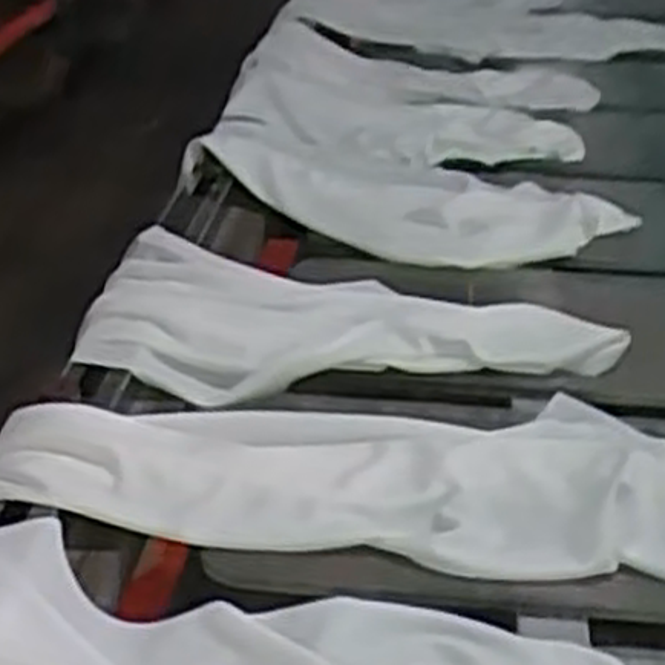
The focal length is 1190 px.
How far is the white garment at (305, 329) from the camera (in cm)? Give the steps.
Edge pixels: (115, 269), (604, 372)
True span ≈ 38.0 cm
Span in the image = √((604 - 115)² + (372 - 269)²) = 500 px
Distance = focal length × true span / span in the image = 1190 × 38.0 / 500 = 90.4 cm
